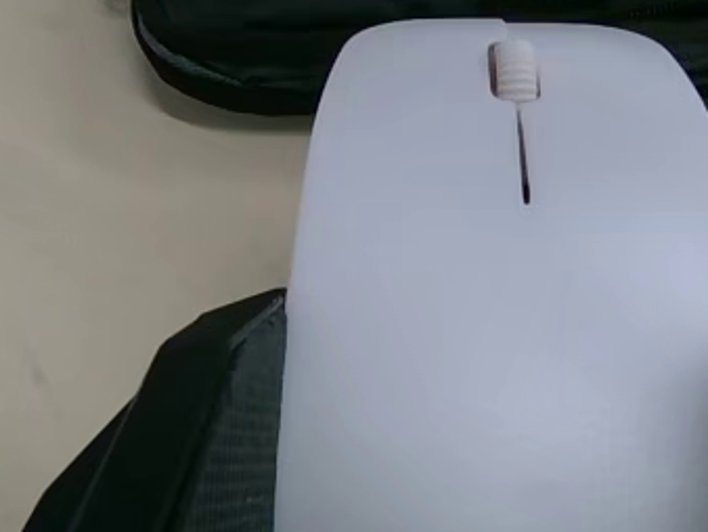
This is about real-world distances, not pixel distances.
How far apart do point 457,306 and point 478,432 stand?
0.048 ft

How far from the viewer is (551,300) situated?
8.9cm

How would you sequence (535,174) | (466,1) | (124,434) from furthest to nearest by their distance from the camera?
(466,1), (535,174), (124,434)

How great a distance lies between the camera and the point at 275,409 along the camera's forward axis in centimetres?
8.7

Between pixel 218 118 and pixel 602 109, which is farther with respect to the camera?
pixel 218 118

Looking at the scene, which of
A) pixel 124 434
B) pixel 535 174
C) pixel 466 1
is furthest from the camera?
pixel 466 1

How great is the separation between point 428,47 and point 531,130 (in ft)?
0.082

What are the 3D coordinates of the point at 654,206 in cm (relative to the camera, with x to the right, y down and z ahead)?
(3.6, -0.7, 9.6)

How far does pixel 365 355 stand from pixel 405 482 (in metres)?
0.014

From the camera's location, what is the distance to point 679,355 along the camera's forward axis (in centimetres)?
8.4

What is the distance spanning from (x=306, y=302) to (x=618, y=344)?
0.034m

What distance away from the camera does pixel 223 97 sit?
0.813 ft

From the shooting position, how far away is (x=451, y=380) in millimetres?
85

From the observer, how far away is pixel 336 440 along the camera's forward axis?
0.280 feet

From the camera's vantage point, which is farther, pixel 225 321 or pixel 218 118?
pixel 218 118

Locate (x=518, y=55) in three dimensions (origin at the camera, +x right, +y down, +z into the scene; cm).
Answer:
(2.3, -3.0, 11.5)

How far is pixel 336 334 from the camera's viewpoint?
3.57 inches

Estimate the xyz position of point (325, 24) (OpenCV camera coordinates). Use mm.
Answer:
(-8, -69, 236)

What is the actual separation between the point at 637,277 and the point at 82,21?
26.0cm

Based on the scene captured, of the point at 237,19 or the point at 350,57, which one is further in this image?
the point at 237,19

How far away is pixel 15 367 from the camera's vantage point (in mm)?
215

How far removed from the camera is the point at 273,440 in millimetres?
85
